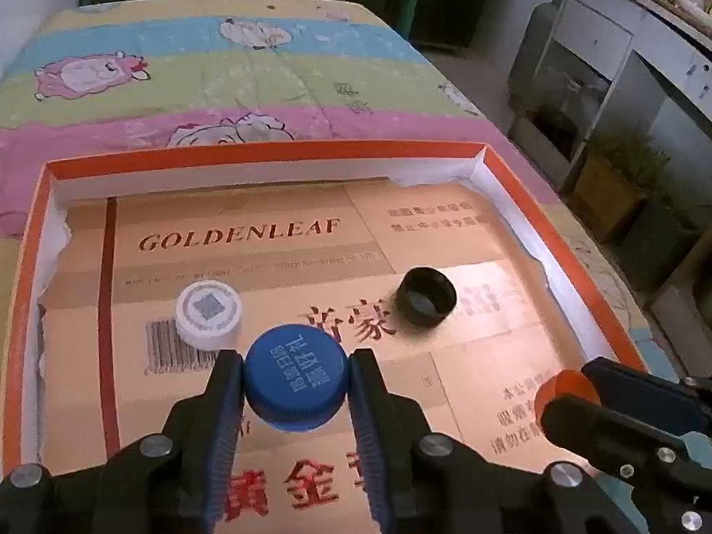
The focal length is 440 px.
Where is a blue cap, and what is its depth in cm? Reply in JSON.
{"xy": [296, 376], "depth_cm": 11.4}
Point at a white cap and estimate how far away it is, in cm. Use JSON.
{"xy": [209, 309], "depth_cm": 18.4}
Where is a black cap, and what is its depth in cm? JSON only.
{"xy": [427, 296], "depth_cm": 21.9}
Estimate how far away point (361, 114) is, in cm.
36.3
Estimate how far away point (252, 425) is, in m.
0.168
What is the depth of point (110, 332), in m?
0.181
